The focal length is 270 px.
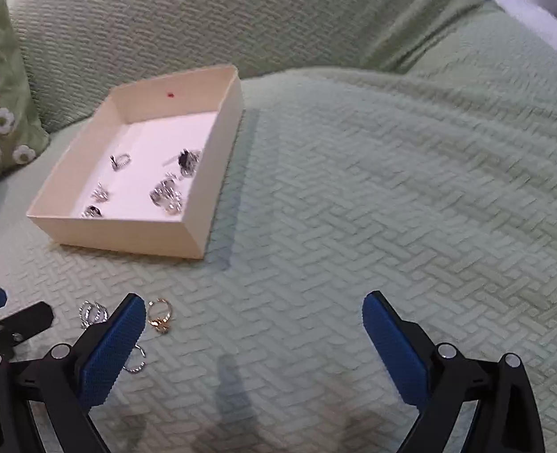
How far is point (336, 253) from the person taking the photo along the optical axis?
0.178 m

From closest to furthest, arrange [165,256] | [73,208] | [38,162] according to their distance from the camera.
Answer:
[165,256] → [73,208] → [38,162]

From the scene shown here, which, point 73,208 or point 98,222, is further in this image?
point 73,208

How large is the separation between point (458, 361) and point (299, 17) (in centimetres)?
38.0

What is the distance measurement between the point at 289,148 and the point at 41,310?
0.234 meters

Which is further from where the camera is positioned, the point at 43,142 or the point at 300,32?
the point at 43,142

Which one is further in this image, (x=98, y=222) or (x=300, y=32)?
(x=300, y=32)

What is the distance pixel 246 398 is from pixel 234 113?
0.235 metres

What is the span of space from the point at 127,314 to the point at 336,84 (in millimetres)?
312

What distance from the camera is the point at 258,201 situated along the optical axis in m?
0.210

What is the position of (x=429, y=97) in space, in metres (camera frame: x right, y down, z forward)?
(0.163, -0.132, 0.233)

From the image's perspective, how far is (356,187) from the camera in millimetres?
202

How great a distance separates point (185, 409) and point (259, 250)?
0.117 metres

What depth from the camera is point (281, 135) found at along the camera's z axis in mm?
250

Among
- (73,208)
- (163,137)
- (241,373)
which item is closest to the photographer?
(241,373)

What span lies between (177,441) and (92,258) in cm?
16.2

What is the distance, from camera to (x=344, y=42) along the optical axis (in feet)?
0.991

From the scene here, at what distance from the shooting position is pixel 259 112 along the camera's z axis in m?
0.277

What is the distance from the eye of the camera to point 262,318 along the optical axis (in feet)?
0.528

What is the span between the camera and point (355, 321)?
153 millimetres

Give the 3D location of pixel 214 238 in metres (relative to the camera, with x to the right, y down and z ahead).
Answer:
(-0.046, 0.009, 0.196)

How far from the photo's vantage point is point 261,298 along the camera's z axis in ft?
0.553

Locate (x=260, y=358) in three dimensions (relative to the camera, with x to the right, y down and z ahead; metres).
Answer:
(-0.009, 0.077, 0.147)
